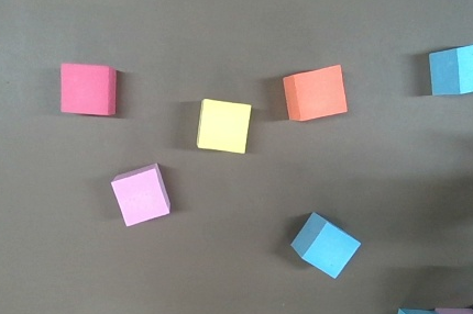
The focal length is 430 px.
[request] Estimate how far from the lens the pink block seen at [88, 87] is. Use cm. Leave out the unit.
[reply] 52.6
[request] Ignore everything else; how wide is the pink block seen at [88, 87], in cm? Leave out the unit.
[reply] 6.5
